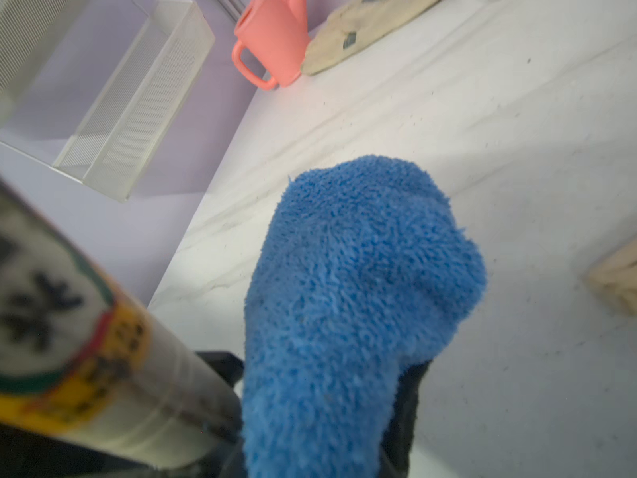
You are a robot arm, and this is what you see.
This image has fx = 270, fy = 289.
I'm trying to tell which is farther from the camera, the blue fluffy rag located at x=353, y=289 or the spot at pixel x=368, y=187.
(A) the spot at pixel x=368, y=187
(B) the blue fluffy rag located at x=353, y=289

A

